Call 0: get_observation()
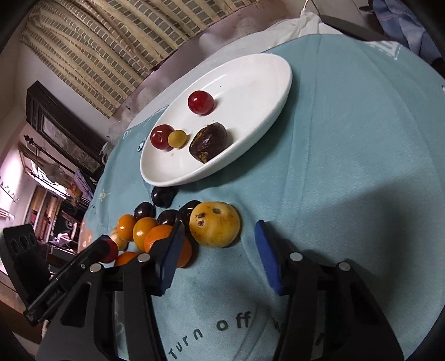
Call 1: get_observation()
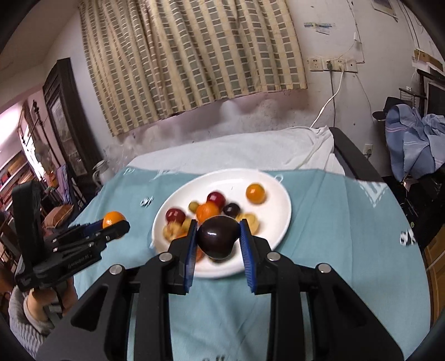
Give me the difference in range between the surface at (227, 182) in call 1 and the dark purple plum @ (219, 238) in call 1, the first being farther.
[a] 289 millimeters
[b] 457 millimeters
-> [a]
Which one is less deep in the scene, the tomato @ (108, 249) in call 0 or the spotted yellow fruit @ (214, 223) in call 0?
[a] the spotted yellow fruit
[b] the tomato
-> [a]
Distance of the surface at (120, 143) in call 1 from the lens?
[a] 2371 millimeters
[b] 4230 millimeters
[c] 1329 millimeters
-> [c]
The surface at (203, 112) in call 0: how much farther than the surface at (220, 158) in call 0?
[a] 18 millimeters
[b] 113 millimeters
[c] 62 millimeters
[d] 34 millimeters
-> [b]
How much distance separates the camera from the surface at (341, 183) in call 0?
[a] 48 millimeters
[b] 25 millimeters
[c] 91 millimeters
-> [c]
